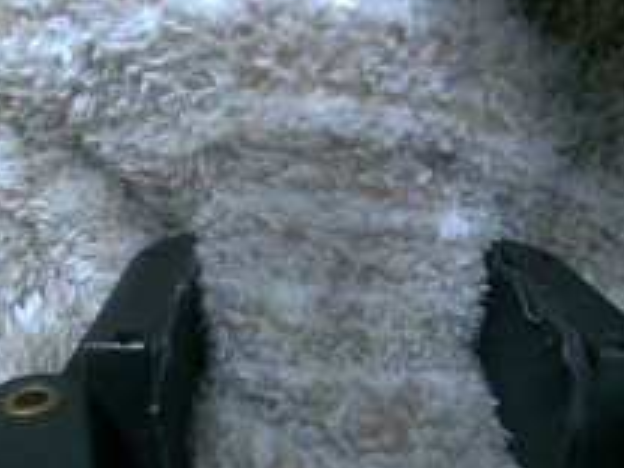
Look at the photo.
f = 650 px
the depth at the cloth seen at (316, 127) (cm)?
9.1 cm
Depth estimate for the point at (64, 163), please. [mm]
97 mm
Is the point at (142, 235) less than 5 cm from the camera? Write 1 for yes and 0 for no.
0
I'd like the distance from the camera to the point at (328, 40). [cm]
9.3 cm
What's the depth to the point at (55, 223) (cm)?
9.5 cm
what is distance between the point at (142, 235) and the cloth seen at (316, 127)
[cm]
3.1 cm
